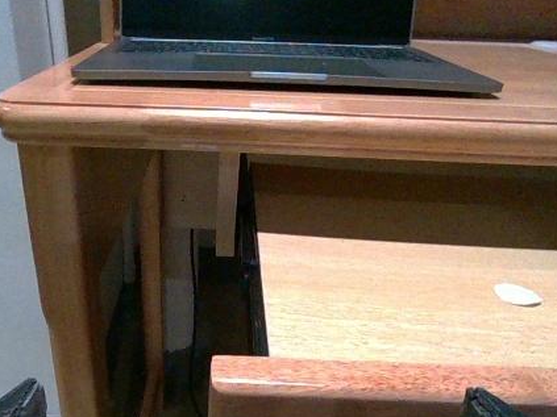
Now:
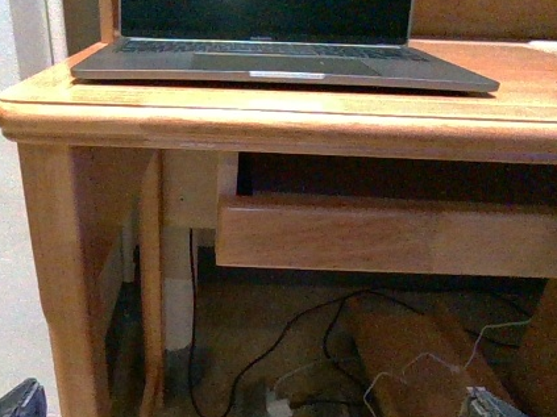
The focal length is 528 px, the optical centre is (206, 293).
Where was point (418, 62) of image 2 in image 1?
[420, 62]
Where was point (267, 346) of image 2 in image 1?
hidden
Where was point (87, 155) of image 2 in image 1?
[87, 156]
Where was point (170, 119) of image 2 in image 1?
[171, 119]
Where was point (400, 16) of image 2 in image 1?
[402, 16]
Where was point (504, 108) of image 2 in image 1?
[508, 109]
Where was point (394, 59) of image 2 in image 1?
[396, 60]
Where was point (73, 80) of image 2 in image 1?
[73, 81]
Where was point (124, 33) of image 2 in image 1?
[125, 33]
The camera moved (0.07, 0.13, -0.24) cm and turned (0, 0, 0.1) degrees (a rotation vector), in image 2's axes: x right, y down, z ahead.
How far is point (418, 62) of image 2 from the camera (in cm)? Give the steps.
In image 1: (420, 62)
Lens distortion: small
Without the rotation = (420, 62) rotated by (0, 0, -0.1) degrees = (420, 62)
Parallax in x = 420 − 418 = 2 px, too small to triangulate
Depth ≈ 42.3 cm
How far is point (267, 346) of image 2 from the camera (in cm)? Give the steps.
In image 1: hidden, so can't triangulate
Depth ≈ 134.7 cm
